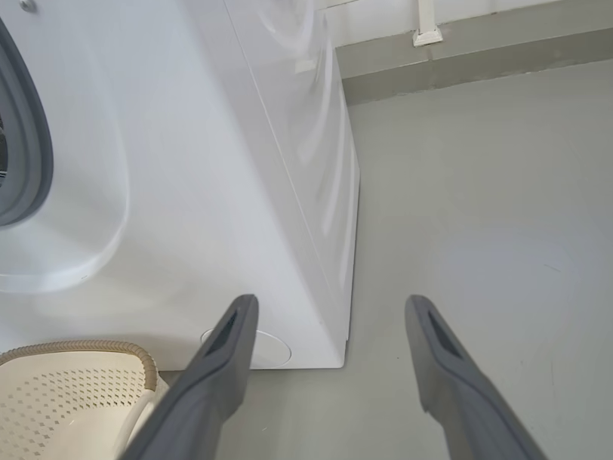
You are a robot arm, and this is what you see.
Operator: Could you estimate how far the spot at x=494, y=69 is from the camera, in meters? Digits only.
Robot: 0.840
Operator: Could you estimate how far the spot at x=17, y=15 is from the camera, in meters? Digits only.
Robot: 0.213
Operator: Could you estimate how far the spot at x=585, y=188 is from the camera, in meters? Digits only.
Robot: 0.556
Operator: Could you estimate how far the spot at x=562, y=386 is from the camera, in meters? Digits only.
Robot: 0.373
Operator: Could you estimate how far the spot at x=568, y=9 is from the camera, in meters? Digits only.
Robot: 0.849
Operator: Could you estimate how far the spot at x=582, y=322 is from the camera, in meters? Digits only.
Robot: 0.414
